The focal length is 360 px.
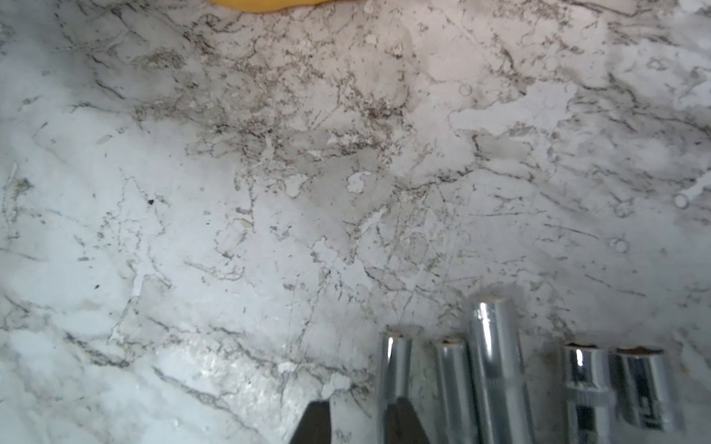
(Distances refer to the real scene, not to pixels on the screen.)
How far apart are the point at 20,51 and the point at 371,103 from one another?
168 mm

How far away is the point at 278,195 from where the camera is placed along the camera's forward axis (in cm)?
14.4

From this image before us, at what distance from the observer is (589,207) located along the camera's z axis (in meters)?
0.130

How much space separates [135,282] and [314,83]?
0.105 meters

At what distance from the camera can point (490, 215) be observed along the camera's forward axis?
13.4cm

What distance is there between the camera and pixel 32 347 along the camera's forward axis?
0.481 feet

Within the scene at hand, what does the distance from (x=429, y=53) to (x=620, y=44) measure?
0.073 metres

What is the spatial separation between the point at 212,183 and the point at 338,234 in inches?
2.22

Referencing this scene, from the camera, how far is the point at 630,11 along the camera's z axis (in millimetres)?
138

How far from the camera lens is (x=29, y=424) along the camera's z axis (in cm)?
14.2

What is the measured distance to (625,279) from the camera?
4.95 inches

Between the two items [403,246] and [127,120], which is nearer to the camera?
[403,246]

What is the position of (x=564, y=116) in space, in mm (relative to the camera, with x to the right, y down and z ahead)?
(80, -38, 136)

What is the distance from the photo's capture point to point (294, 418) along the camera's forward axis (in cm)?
13.1

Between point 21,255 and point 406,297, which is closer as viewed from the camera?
point 406,297

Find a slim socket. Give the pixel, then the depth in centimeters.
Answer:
[392,368], 12.5 centimeters

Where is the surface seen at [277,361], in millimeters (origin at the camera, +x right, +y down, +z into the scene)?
(-29, 49, 135)
